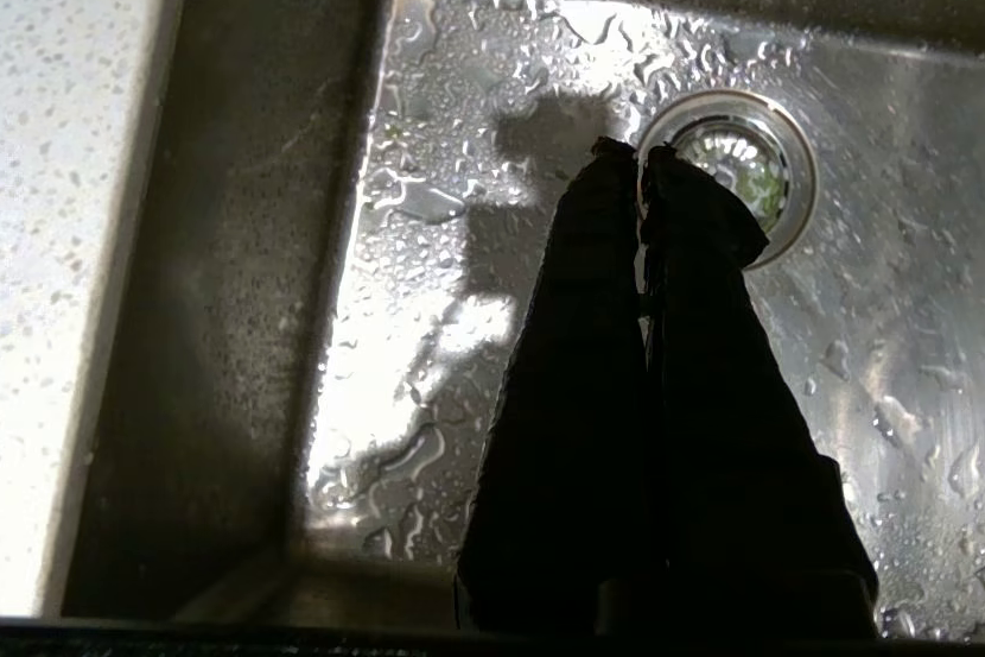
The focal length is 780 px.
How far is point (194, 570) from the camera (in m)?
0.38
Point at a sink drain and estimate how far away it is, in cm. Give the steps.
Position in the image: (731, 132)
Edge pixels: (681, 100), (803, 225)
Size in the image = √((803 − 681)² + (225 − 100)²) = 175 px
Actual size ≈ 11.1 cm
Depth = focal length × actual size ÷ size in the image = 780 × 11.1 ÷ 175 = 49.5 cm
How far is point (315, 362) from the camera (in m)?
0.49
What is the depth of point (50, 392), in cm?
27.0
